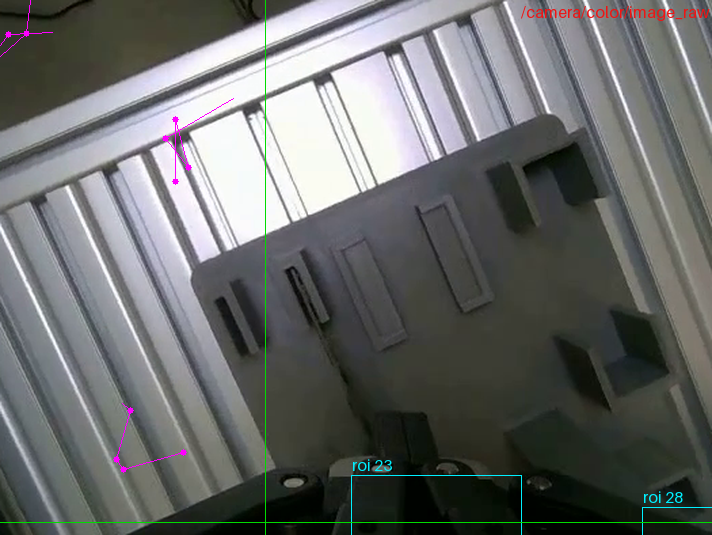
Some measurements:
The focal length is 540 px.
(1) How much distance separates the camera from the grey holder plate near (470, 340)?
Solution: 27.5 cm
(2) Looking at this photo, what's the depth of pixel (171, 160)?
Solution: 27.5 cm
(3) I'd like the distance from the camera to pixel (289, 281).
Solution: 25.0 cm
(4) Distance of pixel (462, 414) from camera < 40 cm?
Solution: yes
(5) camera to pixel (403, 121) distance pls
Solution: 27.7 cm
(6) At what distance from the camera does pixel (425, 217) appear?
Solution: 26.4 cm
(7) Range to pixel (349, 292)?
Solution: 27.2 cm
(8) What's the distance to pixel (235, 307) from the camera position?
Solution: 24.9 cm
